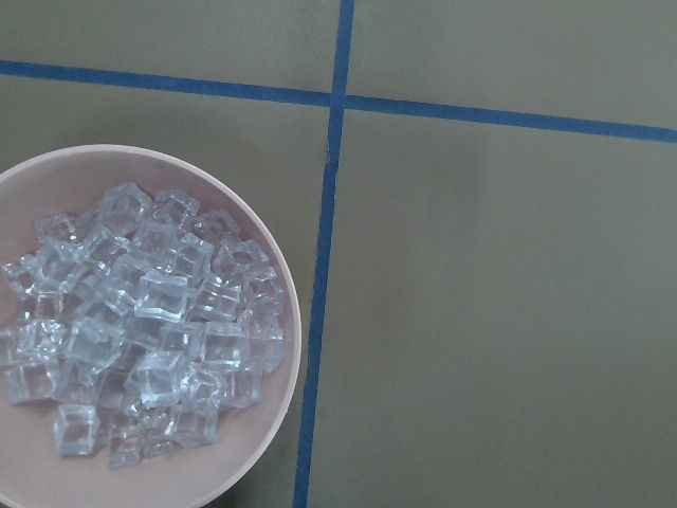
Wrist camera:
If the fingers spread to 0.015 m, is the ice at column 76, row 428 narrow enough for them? nope
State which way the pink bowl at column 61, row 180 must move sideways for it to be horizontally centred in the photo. right
